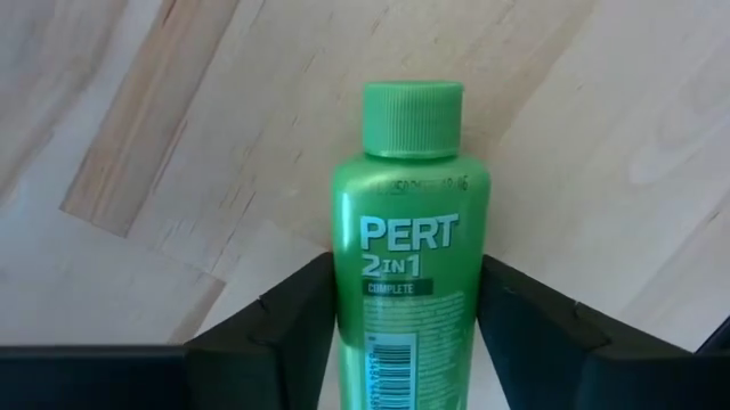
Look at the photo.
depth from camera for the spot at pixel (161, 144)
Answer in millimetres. 73 mm
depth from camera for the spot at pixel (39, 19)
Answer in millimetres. 63 mm
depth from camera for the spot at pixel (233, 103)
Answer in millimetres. 73 mm
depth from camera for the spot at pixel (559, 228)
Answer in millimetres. 100 mm
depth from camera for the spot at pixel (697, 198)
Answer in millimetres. 105 mm
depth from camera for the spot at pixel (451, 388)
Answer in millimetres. 96 mm
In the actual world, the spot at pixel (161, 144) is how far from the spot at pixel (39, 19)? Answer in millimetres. 27 mm
